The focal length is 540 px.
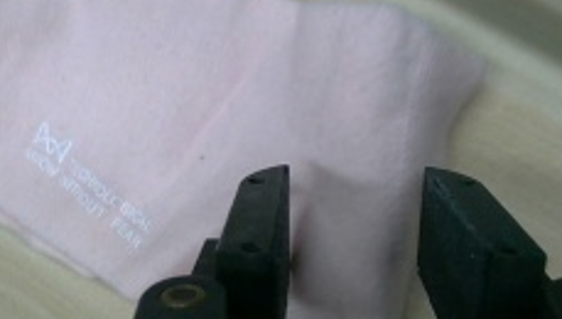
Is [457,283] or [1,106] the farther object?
[1,106]

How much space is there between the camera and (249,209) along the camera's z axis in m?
0.085

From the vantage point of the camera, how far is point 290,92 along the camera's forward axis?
0.388ft

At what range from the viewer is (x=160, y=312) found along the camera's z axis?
6.6 cm

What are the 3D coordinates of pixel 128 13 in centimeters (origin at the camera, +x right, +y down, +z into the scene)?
(-4.0, -3.8, 14.4)

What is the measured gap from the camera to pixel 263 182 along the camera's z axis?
95mm

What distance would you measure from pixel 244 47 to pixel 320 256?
0.059 meters

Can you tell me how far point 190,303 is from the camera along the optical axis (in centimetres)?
6.8

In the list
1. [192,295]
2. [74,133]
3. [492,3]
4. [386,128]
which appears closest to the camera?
[192,295]

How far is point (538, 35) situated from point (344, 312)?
0.251 feet

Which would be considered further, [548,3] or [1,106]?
[1,106]

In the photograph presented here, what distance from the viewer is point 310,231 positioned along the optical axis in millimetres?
110

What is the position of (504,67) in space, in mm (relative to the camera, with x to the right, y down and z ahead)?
(52, -21, 122)

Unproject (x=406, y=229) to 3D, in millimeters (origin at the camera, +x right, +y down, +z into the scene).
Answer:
(25, 14, 103)

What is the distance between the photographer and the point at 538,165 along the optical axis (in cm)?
11.9

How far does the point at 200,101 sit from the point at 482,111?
0.230ft

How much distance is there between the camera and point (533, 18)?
0.394 ft

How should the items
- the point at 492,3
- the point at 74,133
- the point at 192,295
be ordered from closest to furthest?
the point at 192,295, the point at 492,3, the point at 74,133

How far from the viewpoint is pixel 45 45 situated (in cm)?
14.7

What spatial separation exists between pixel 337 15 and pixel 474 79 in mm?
36

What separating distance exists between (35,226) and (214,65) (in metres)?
0.067

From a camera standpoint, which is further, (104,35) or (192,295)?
(104,35)

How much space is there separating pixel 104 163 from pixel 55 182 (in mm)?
15
